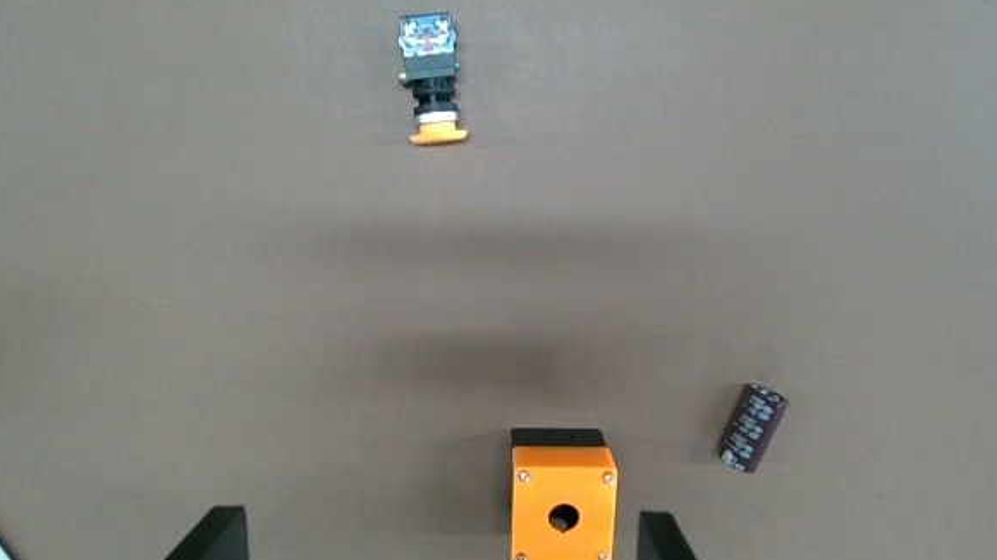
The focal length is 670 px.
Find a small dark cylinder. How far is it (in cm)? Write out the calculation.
Position in the image: (757, 425)
Edges: (731, 466), (769, 389)
Span in pixels = √((769 - 731)² + (466 - 389)²) = 86 px
Physical span ≈ 6.6 cm
Depth = focal length · physical span / span in pixels = 670 · 6.6 / 86 = 51.4 cm
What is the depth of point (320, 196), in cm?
47.3
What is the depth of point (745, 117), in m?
0.464
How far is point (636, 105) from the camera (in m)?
0.461
